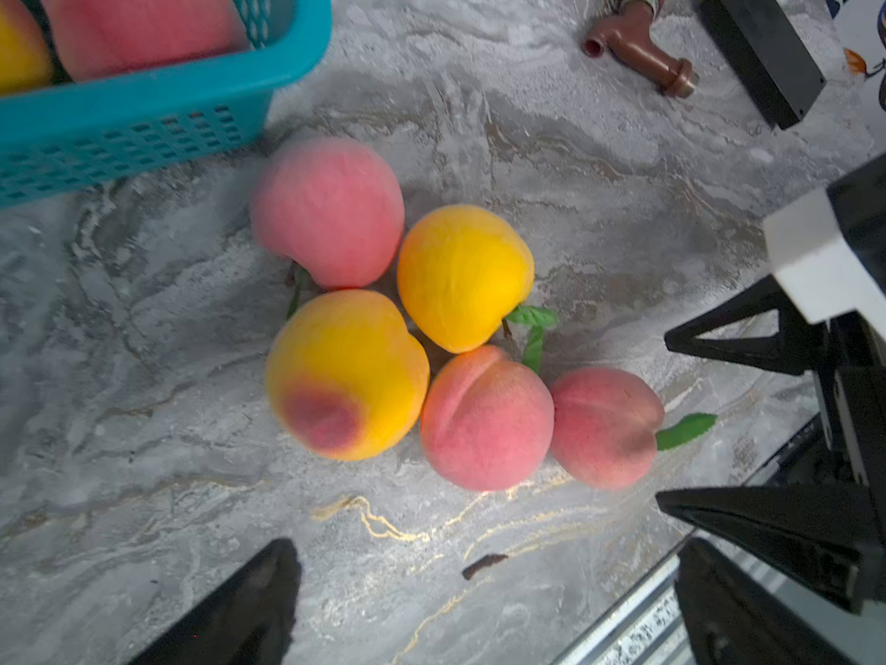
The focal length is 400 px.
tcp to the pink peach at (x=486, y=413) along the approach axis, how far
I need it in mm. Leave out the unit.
103
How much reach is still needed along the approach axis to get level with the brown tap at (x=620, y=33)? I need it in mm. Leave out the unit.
325
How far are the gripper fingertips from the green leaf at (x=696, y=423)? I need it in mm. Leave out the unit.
193
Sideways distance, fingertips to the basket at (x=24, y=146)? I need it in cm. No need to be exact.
left 14
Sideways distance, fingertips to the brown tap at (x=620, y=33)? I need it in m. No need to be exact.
right 0.10
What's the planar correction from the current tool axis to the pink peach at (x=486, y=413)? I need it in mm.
left 3; down 37
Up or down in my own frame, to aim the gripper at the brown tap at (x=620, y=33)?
up
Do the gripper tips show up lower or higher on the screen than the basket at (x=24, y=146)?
lower
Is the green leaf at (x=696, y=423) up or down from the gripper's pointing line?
down
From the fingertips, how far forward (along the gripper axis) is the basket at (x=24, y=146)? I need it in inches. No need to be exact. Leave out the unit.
3
